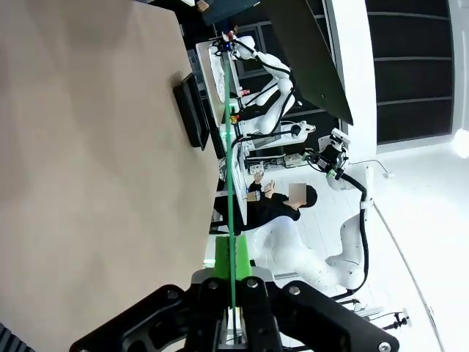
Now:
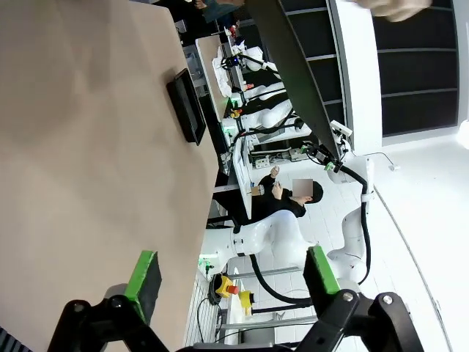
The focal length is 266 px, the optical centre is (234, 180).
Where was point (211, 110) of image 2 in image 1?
[210, 115]
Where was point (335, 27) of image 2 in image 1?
[333, 34]
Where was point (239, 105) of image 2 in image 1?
[236, 110]
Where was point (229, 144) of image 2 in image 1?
[226, 150]
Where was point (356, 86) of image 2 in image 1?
[352, 94]
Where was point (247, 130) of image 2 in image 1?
[244, 136]
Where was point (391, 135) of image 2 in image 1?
[386, 142]
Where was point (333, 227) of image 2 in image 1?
[327, 232]
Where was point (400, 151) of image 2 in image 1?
[394, 158]
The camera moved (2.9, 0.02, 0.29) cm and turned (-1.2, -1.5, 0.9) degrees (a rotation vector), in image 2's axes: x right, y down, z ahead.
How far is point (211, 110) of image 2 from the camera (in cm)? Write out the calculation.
Match in image 1: (210, 115)
Lens distortion: small
With the camera's turn undone = (210, 115) rotated by (1.2, 1.5, -0.9) degrees = (216, 110)
Parallax in x = 216 − 211 = 5 px, too small to triangulate
Estimated depth ≈ 193.6 cm
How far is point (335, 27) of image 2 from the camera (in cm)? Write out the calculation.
Match in image 1: (333, 34)
Lens distortion: too large to triangulate
Estimated depth ≈ 383.3 cm
